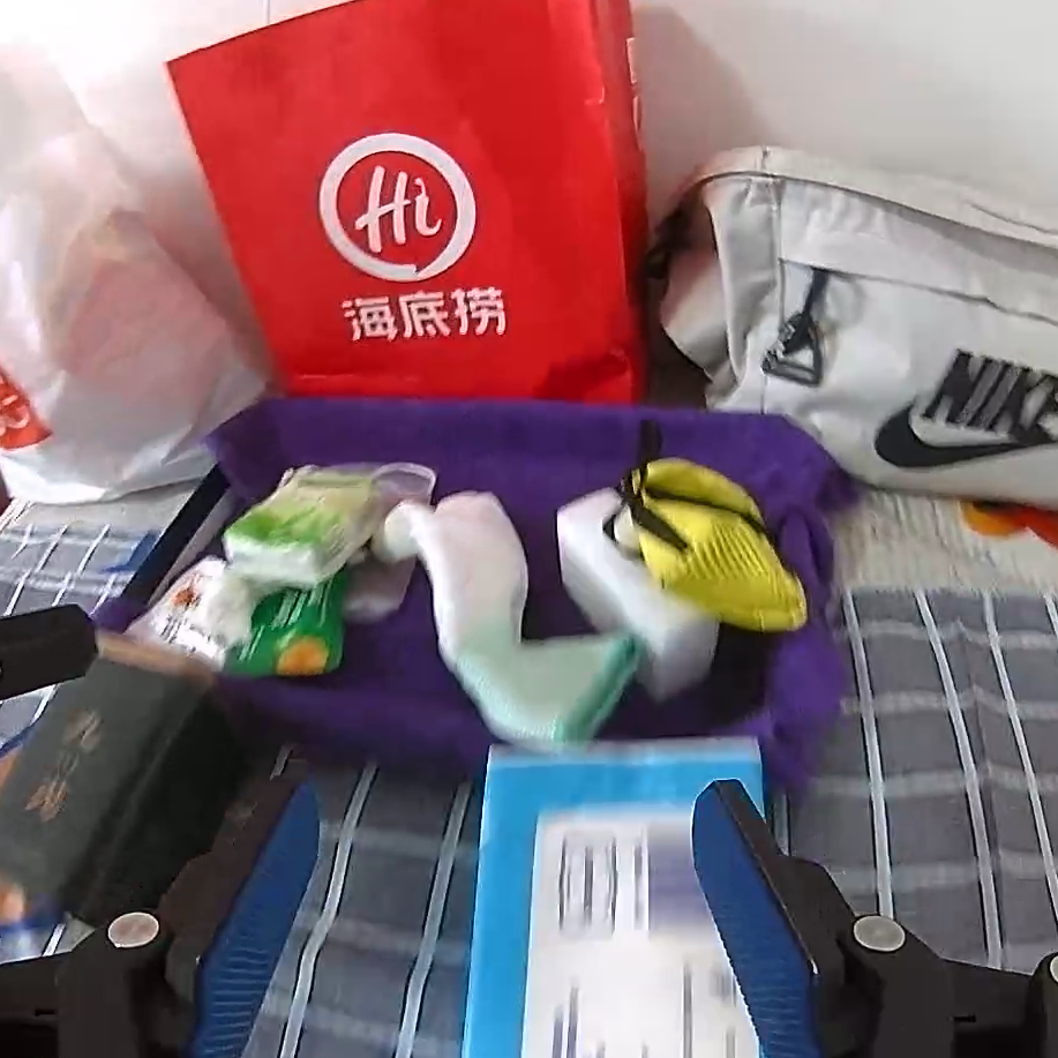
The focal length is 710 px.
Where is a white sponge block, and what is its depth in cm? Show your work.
Pixel: (609, 585)
Opposite edges: (564, 506), (698, 680)
Apparent size = sqrt((698 - 564)**2 + (680 - 506)**2) = 220 px
Physical size ~ 9.2 cm
Distance = focal length * physical size / apparent size = 710 * 9.2 / 220 = 29.7 cm
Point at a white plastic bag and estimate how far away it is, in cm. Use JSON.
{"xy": [90, 361], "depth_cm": 34.7}
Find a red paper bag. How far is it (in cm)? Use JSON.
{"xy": [424, 169], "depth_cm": 30.0}
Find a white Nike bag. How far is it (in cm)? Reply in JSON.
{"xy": [968, 345], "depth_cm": 28.4}
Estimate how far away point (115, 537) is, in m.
0.422
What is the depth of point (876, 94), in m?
0.306
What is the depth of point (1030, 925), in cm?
19.4
